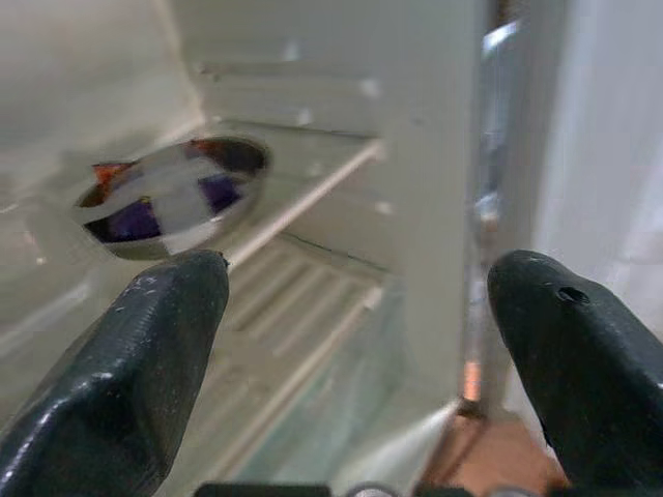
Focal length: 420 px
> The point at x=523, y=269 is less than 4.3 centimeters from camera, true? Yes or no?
no
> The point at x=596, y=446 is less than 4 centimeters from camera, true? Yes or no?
no
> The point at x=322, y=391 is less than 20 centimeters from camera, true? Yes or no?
no
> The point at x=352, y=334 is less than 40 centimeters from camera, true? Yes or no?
no
